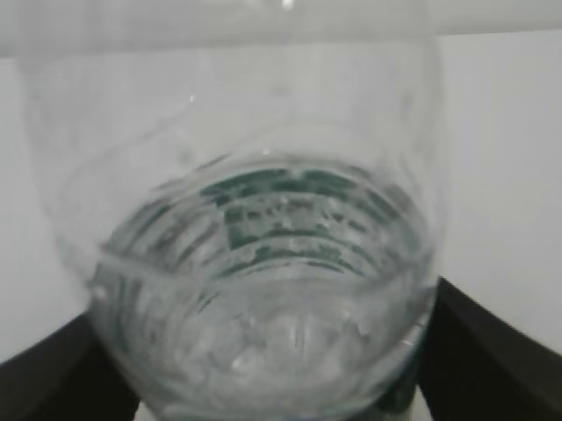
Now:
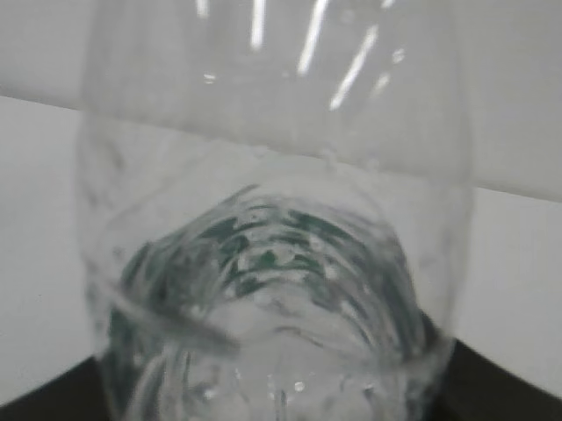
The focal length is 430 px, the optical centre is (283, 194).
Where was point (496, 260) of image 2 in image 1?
[481, 114]
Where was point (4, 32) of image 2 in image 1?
out of view
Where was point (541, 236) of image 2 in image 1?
[530, 70]
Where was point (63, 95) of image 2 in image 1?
out of view
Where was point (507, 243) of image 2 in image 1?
[489, 89]
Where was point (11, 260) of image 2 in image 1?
out of view
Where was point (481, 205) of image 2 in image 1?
[445, 52]
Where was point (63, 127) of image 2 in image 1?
out of view
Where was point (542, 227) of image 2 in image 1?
[528, 60]
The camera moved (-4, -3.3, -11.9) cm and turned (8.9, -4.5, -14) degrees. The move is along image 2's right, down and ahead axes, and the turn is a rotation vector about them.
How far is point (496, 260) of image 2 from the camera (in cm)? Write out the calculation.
In image 1: (481, 114)
Lens distortion: small
Corrected for the turn = (481, 114) rotated by (-8.9, 4.5, 14) degrees = (527, 235)
Disparity in x = 527 − 496 = 31 px
Pixels from centre = 527 − 283 = 244 px
Depth = (focal length × move right − pixels from centre × move ahead) / disparity = (430 × (-4) − 244 × (-11.9)) / 31 = (-1720 − (-2903.6)) / 31 = 1183.6 / 31 = 38.2 cm
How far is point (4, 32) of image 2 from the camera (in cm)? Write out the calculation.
In image 1: out of view, so can't triangulate
Depth ≈ 54.1 cm
